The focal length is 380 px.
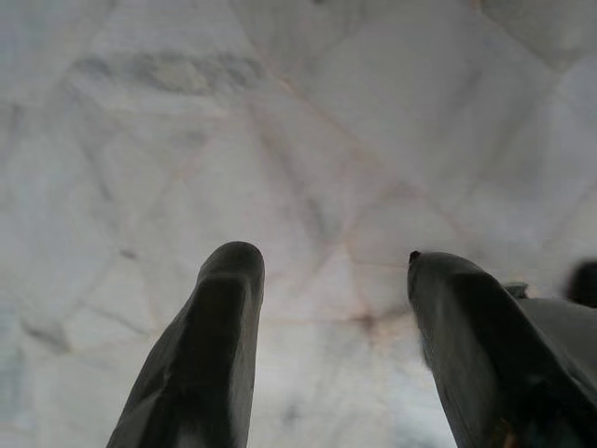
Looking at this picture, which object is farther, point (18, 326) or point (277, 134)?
point (18, 326)

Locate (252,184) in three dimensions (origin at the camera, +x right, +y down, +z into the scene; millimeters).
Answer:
(-89, -70, 685)

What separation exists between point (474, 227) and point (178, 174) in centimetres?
53.7

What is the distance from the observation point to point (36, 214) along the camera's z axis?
32.77 inches

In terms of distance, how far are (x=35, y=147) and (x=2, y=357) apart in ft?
1.566

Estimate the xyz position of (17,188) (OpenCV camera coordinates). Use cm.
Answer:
(-64.0, -7.9, 84.7)

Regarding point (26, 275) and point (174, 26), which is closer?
point (174, 26)

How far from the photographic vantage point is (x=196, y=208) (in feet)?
2.307

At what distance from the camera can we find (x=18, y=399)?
2.763 ft

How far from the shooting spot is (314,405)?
0.666 meters

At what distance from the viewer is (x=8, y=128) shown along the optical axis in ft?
2.818

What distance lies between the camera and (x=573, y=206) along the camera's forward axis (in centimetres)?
60.9

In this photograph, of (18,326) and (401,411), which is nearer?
(401,411)

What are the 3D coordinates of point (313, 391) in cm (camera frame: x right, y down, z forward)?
(2.2, 29.7, 66.6)

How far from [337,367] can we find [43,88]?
874 millimetres

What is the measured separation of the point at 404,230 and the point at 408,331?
173 mm

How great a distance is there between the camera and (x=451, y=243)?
0.633m

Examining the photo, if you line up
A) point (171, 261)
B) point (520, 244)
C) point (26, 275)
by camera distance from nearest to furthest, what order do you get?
point (520, 244) < point (171, 261) < point (26, 275)

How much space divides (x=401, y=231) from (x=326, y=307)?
186 millimetres

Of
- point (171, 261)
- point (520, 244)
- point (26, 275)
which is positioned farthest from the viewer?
point (26, 275)

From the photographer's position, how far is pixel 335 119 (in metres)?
0.665

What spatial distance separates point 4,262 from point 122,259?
1.061 feet

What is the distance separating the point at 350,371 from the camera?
656 mm
